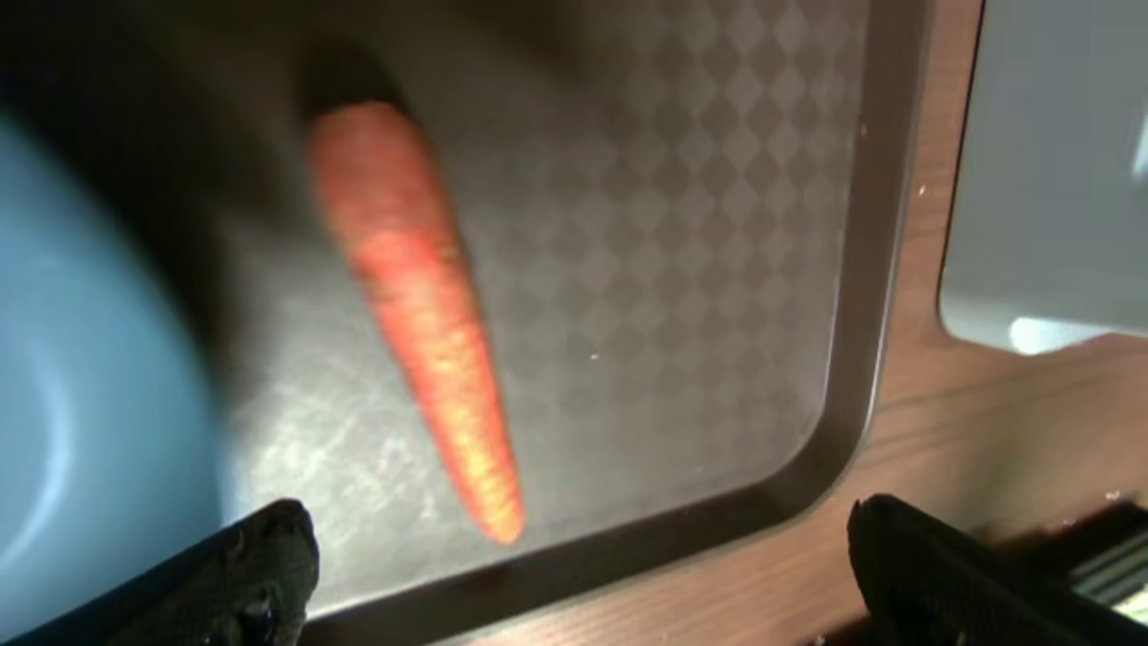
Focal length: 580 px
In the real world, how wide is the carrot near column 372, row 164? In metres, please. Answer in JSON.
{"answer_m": 0.024}
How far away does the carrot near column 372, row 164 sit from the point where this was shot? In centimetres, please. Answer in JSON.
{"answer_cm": 12.5}
